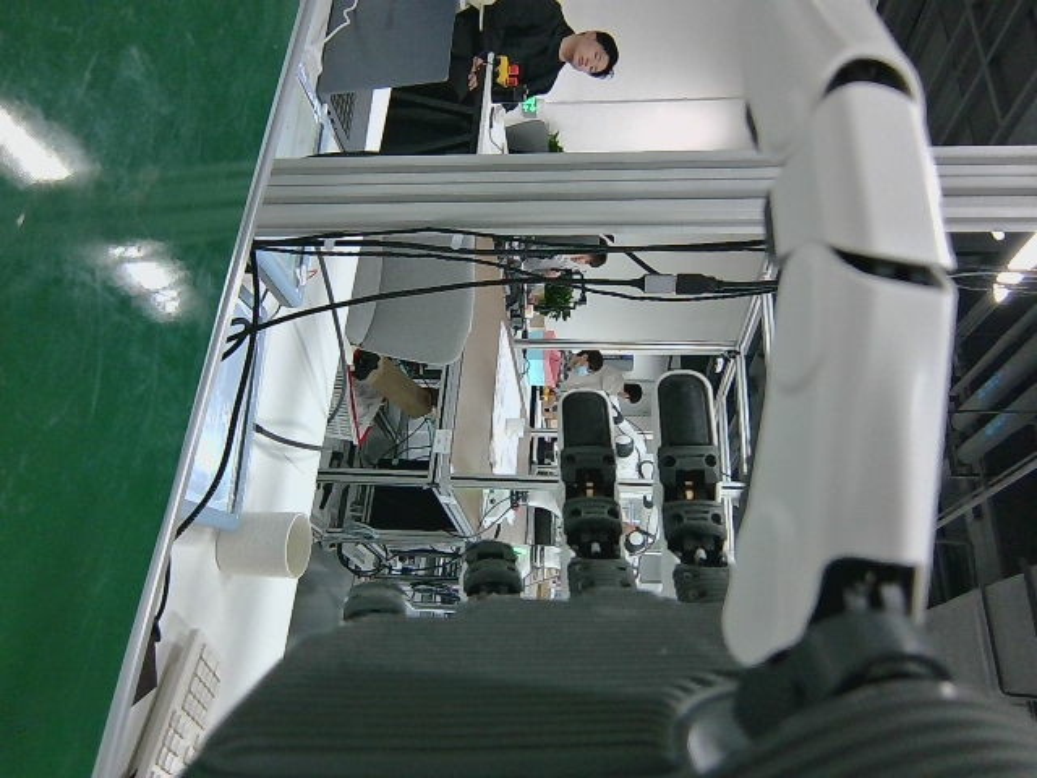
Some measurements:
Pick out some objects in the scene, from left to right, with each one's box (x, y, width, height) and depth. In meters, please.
- white keyboard: [134, 629, 86, 149]; 0.797 m
- white paper roll: [216, 512, 97, 67]; 0.929 m
- computer monitor: [256, 250, 58, 58]; 0.893 m
- gray laptop: [318, 0, 139, 102]; 1.211 m

